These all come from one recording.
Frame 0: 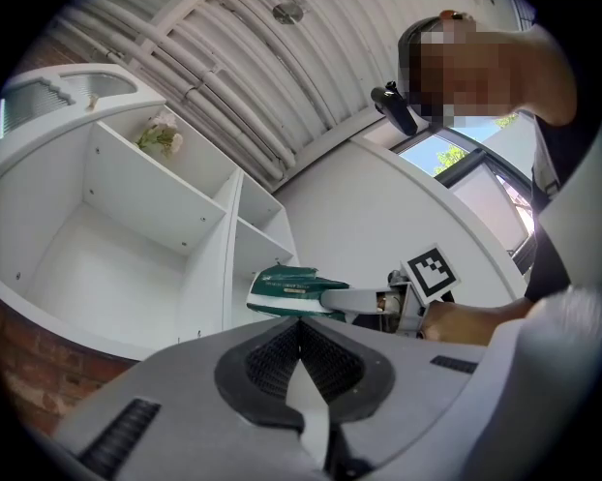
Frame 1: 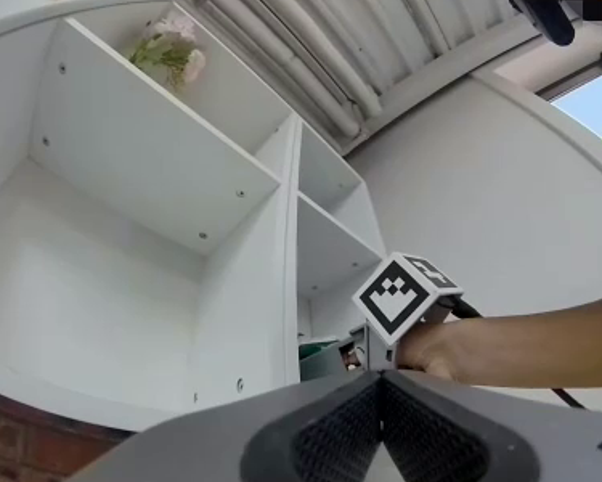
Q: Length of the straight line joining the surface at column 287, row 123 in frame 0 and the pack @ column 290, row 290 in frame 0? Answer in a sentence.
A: The 3D distance between the surface at column 287, row 123 in frame 0 and the pack @ column 290, row 290 in frame 0 comes to 1768 mm.
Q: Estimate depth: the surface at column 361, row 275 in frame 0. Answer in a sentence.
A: The distance from the camera to the surface at column 361, row 275 in frame 0 is 750 mm.
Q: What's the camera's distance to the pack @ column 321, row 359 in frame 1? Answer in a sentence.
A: The estimated depth of the pack @ column 321, row 359 in frame 1 from the camera is 243 mm.
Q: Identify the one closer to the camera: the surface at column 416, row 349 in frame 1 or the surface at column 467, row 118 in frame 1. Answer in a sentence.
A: Checking the surface at column 416, row 349 in frame 1 against the surface at column 467, row 118 in frame 1, the one with less depth is the surface at column 416, row 349 in frame 1.
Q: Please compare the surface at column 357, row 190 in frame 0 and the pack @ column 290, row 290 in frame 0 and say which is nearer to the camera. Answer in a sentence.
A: Measured from the camera, the closer of the surface at column 357, row 190 in frame 0 and the pack @ column 290, row 290 in frame 0 is the pack @ column 290, row 290 in frame 0.
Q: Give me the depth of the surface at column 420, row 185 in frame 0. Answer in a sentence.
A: Seen from the camera, the surface at column 420, row 185 in frame 0 lies at a depth of 753 mm.
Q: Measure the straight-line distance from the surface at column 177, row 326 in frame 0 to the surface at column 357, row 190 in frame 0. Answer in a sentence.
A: The Euclidean distance from the surface at column 177, row 326 in frame 0 to the surface at column 357, row 190 in frame 0 measures 1224 mm.
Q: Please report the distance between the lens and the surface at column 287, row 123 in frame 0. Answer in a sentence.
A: From the lens, the surface at column 287, row 123 in frame 0 is about 1339 mm away.
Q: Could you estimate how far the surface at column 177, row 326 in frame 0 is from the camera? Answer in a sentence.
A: Relative to the camera, the surface at column 177, row 326 in frame 0 sits at a depth of 276 mm.
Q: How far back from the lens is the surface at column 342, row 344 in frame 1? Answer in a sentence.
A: Relative to the camera, the surface at column 342, row 344 in frame 1 sits at a depth of 233 mm.
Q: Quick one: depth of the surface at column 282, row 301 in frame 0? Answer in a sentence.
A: Judging by eye, the surface at column 282, row 301 in frame 0 is 214 mm from the camera.
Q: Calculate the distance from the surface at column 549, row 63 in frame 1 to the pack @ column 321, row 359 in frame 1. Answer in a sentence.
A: The pack @ column 321, row 359 in frame 1 lies at a distance from the surface at column 549, row 63 in frame 1 of about 2194 mm.
